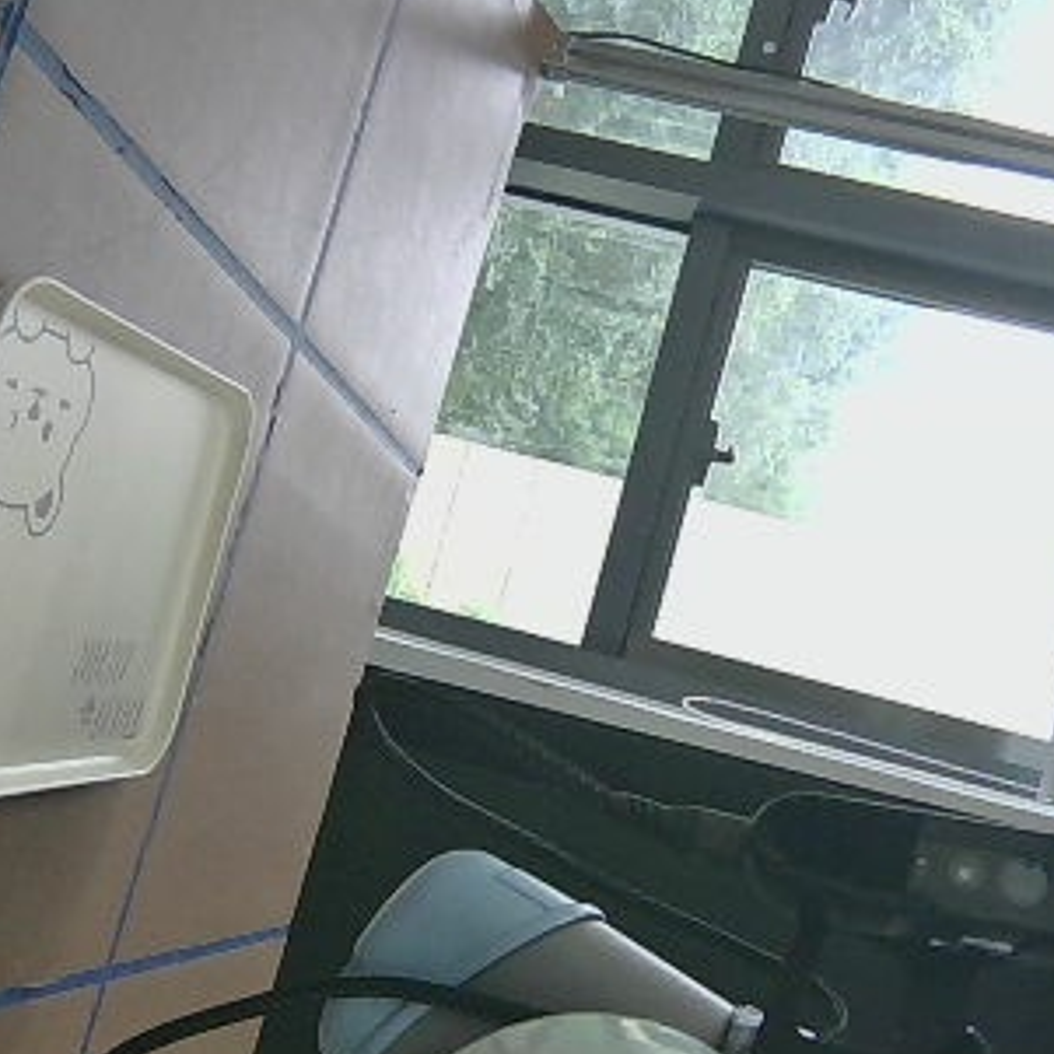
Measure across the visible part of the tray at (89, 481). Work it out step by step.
Real size ≈ 22.2 cm
Edge pixels: (3, 793), (129, 326)
Size in the image = sqrt((129 - 3)^2 + (793 - 326)^2) = 484 px
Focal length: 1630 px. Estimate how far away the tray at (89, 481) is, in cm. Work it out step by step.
Distance from the camera = focal length * real size / size in the image = 1630 * 22.2 / 484 = 74.8 cm
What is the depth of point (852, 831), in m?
0.363
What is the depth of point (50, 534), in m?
0.738
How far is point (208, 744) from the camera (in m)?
1.026
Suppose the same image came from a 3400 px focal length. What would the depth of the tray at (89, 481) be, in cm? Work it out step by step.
Distance from the camera = focal length * real size / size in the image = 3400 * 22.2 / 484 = 156.0 cm
